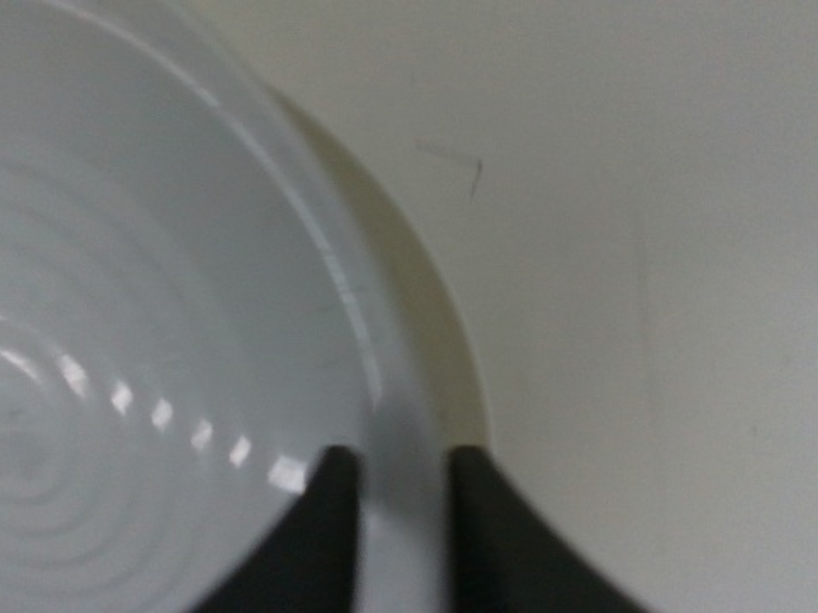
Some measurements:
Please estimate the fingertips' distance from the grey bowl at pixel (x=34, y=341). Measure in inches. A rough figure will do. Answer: 3 in from the fingertips.
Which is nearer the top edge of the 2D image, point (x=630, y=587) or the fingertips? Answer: The fingertips are closer to the top edge than point (x=630, y=587).
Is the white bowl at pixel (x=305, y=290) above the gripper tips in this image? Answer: Yep.
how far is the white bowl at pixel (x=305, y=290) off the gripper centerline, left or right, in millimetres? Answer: It's 16 mm to the left.
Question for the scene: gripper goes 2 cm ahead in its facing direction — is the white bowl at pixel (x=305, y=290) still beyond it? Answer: yep
